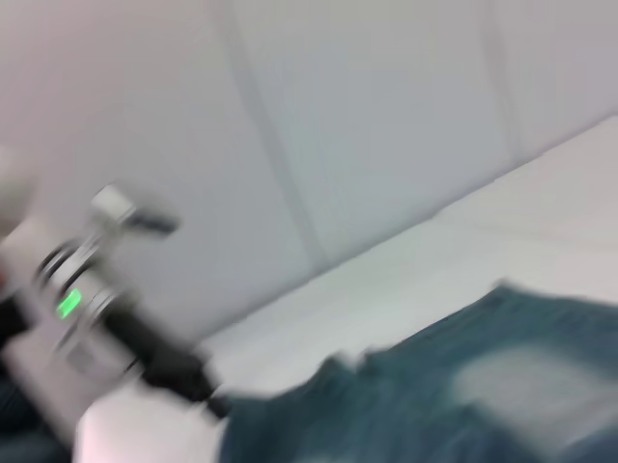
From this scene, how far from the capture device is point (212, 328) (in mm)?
880

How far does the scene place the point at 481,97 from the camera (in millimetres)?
952

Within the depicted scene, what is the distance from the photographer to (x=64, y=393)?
0.884m

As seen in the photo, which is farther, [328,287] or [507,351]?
[328,287]

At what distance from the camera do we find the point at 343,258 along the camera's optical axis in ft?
3.057

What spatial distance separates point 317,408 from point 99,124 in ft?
1.551

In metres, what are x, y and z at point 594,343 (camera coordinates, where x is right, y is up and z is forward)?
(0.222, -0.089, 0.471)

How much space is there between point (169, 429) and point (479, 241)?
1.467 ft

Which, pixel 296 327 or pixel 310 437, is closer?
pixel 310 437

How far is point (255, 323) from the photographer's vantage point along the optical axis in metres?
0.841

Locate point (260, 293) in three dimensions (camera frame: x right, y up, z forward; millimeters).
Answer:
(-85, -94, 897)

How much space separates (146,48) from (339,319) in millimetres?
432

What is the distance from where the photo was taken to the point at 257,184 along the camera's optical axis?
33.82 inches

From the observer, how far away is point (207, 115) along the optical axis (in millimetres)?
814

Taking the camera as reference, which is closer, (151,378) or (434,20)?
(151,378)

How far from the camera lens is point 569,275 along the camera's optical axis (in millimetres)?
587

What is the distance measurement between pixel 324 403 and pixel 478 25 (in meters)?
0.654
